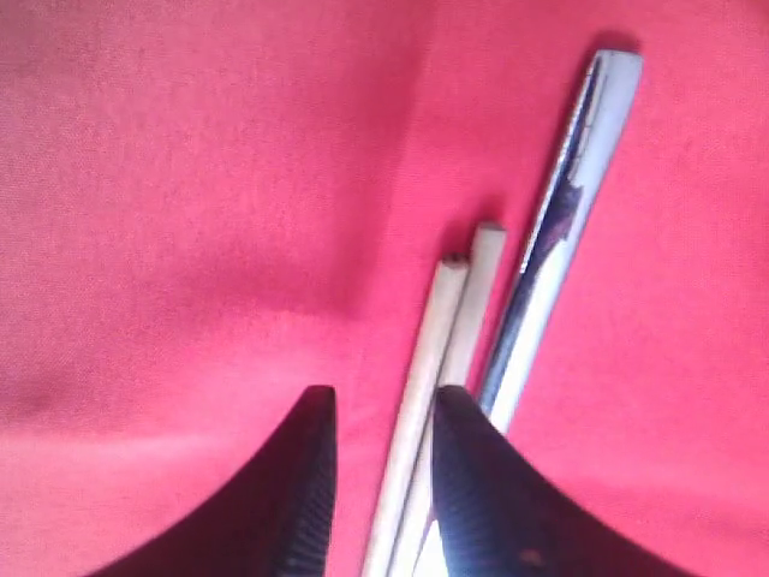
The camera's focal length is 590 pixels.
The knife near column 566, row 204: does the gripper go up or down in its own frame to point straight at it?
Up.
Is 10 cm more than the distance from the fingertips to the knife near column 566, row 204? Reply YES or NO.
YES.
